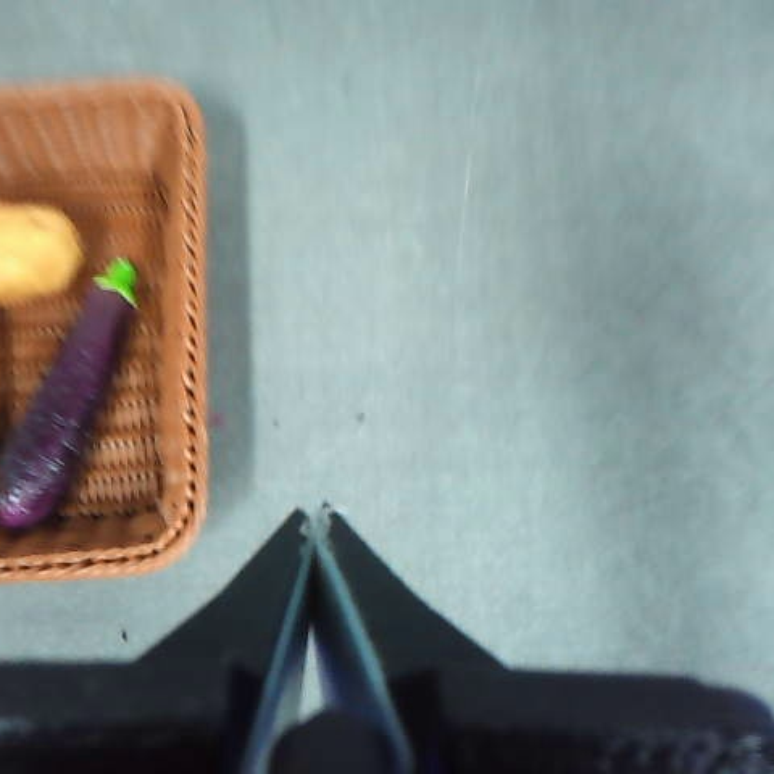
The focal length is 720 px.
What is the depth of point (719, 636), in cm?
42.8
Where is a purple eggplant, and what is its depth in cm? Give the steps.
Pixel: (63, 408)
Edges: (7, 526), (136, 268)
Size in pixels = sqrt((136 - 7)^2 + (526 - 268)^2) = 288 px
Actual size ≈ 17.3 cm
Distance = focal length * actual size / size in pixels = 720 * 17.3 / 288 = 43.2 cm
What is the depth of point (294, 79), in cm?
53.0
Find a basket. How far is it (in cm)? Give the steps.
Pixel: (183, 321)
Edges: (13, 88), (15, 581)
Size in pixels = sqrt((15 - 13)^2 + (581 - 88)^2) = 493 px
Actual size ≈ 28.9 cm
Distance = focal length * actual size / size in pixels = 720 * 28.9 / 493 = 42.2 cm
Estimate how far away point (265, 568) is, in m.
0.103
